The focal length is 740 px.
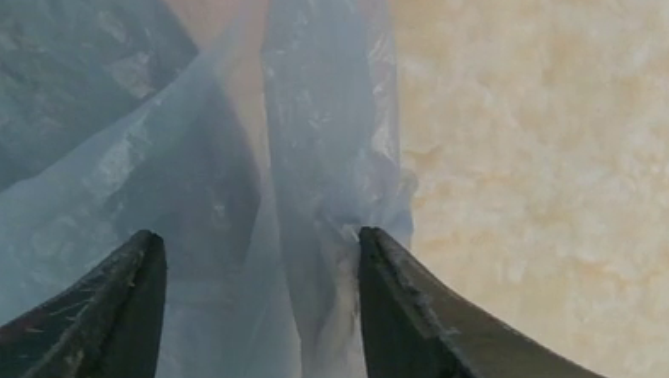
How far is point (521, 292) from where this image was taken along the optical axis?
19.93 inches

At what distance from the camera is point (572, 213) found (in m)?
0.515

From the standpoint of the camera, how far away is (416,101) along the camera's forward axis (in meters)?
0.469

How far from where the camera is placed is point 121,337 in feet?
0.341

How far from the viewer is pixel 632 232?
21.00 inches

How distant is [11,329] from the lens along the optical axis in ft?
0.298

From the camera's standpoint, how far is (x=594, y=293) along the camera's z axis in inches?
20.74

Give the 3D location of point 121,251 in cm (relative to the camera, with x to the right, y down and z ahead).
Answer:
(-3.6, 1.0, 12.3)

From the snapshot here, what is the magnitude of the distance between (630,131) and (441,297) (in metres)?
0.465

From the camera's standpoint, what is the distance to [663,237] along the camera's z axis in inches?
21.38

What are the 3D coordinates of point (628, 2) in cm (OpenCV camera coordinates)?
(20.4, -13.0, 51.8)

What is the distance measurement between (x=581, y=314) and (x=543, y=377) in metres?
0.473

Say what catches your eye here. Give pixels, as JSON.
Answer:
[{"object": "bag", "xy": [315, 114]}]

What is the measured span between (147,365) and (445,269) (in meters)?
0.374

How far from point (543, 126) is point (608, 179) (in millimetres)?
64
